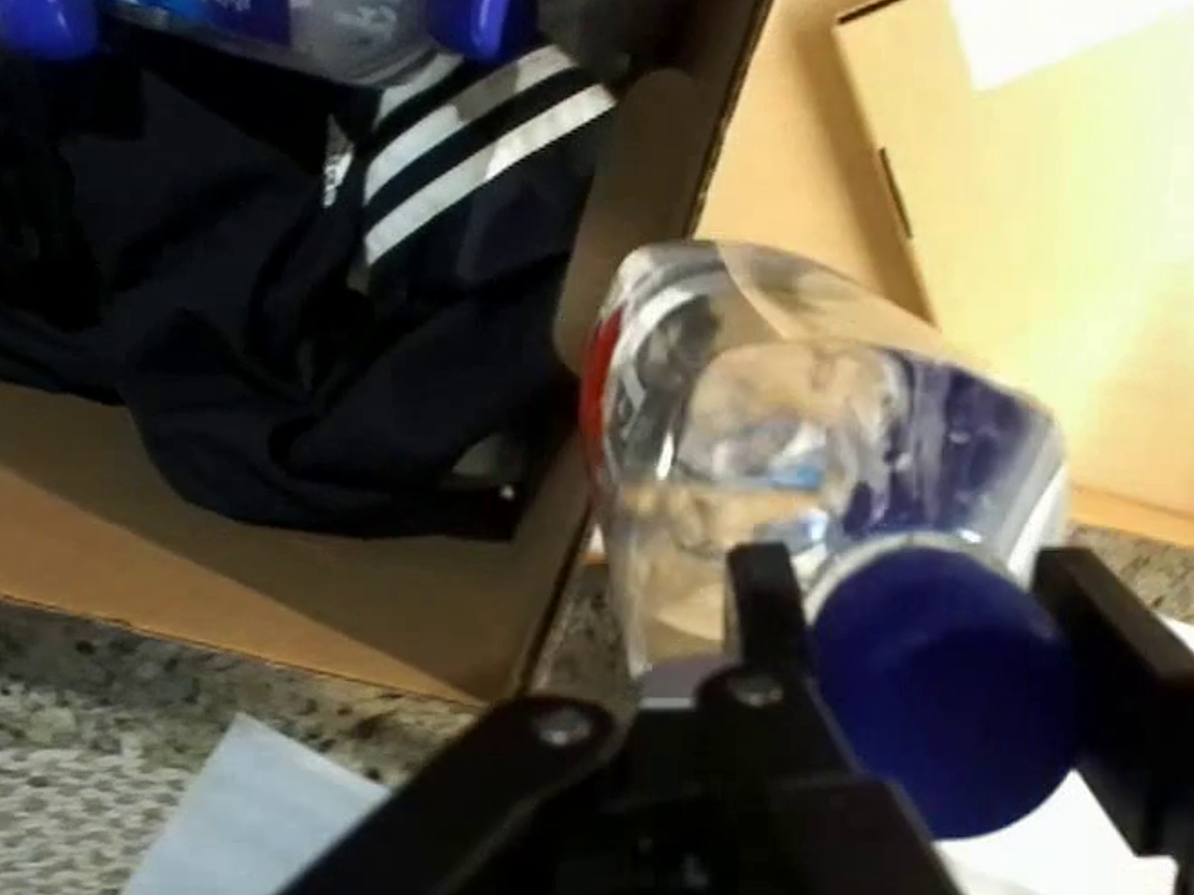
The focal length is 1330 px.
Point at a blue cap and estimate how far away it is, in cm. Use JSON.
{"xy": [935, 642], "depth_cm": 15.0}
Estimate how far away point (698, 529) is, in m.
0.191
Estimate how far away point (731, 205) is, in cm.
64.0
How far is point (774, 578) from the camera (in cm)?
15.6
